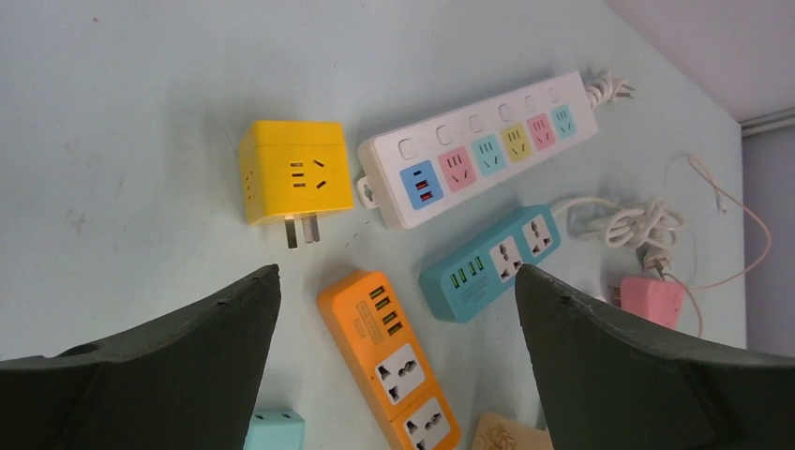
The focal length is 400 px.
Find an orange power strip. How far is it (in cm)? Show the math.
Pixel: (360, 308)
Opposite edges: (358, 383), (422, 351)
Span in pixels = √((422 − 358)² + (383 − 351)²) = 72 px
Real span ≈ 5.4 cm
Distance = focal length × real span ÷ span in pixels = 400 × 5.4 ÷ 72 = 30.0 cm
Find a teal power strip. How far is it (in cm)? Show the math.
Pixel: (465, 281)
Opposite edges: (475, 237), (509, 288)
Span in pixels = √((509 − 475)² + (288 − 237)²) = 61 px
Real span ≈ 5.5 cm
Distance = focal length × real span ÷ span in pixels = 400 × 5.5 ÷ 61 = 36.1 cm
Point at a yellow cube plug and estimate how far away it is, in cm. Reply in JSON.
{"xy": [291, 152], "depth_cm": 24.6}
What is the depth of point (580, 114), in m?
0.455
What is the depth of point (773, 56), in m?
0.620
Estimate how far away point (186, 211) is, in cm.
26.6
